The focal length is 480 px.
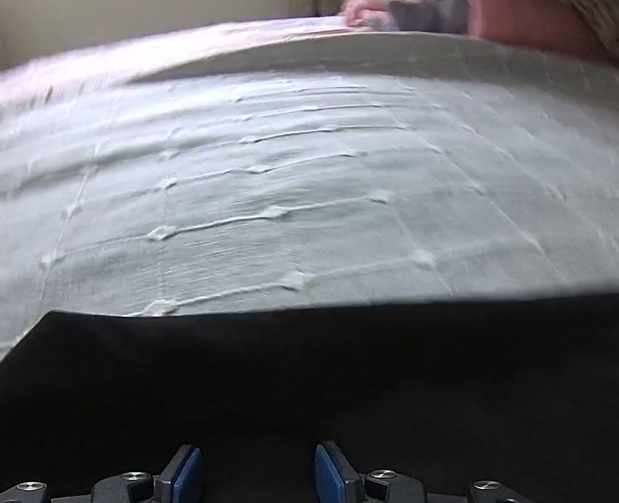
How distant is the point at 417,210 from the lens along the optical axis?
298mm

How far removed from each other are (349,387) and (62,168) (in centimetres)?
36.0

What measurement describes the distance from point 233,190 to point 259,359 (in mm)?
177

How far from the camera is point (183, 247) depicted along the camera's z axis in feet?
0.885

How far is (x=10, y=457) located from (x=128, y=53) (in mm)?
1039

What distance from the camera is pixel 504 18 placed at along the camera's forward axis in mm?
644

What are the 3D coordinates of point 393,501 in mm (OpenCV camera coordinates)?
(17, 47, 82)

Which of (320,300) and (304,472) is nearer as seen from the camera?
(304,472)

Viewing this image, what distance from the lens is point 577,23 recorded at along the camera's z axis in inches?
25.86

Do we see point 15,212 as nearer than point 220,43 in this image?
Yes

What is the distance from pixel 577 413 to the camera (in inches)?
6.33

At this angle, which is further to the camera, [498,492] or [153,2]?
[153,2]

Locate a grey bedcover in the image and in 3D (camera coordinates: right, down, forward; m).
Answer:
(259, 186), at (-0.034, -0.045, 0.330)

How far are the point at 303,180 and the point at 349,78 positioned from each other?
319 mm

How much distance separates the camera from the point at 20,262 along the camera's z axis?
0.269m

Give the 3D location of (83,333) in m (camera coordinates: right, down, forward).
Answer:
(-0.092, 0.031, 0.177)

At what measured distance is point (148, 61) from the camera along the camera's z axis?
0.824m

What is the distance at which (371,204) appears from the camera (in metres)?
0.305
